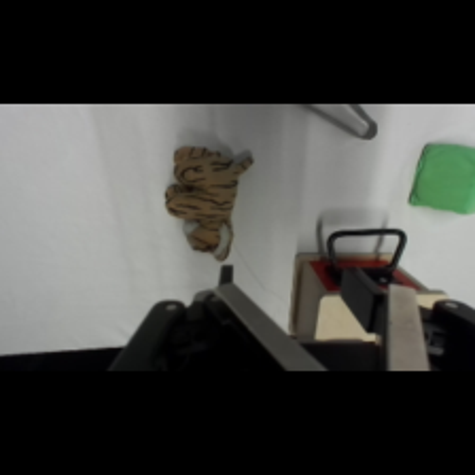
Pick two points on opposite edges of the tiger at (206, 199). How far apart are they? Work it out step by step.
Physical size ≈ 8.2 cm
Endpoints: (165, 189), (231, 206)
Size in pixels = √((231 - 165)² + (206 - 189)²) = 68 px
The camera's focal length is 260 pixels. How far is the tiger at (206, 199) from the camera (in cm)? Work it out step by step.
Distance from the camera = focal length × physical size / size in pixels = 260 × 8.2 / 68 = 31.4 cm
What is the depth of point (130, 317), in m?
0.418
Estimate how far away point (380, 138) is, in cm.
32.4
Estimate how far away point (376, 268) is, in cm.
34.8
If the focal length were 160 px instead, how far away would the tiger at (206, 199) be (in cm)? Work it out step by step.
Distance from the camera = focal length × physical size / size in pixels = 160 × 8.2 / 68 = 19.3 cm
